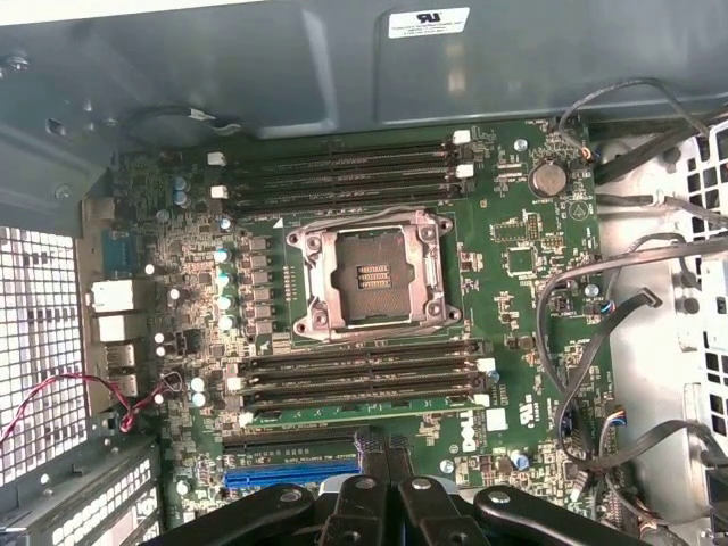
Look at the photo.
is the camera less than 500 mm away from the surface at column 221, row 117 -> Yes.
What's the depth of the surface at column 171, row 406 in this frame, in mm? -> Approx. 282 mm.
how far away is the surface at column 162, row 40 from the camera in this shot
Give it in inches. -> Approx. 6.7 in.
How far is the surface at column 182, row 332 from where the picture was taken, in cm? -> Approx. 27.2 cm.
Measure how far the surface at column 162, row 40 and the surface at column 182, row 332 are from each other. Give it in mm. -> Approx. 164 mm.
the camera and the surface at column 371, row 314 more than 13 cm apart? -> Yes.
